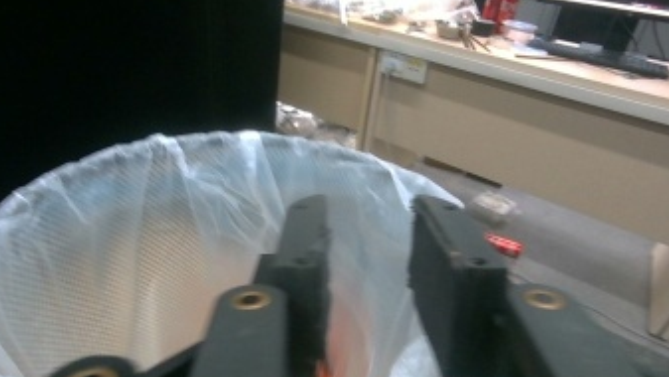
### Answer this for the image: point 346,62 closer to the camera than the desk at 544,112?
No

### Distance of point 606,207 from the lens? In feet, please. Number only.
4.5

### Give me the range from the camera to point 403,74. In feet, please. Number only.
5.1

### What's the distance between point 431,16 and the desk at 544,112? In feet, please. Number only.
1.9

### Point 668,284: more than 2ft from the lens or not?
Yes

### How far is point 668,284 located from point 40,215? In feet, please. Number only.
6.0

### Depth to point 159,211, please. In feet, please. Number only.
0.9

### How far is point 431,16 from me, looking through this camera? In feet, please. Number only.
5.4

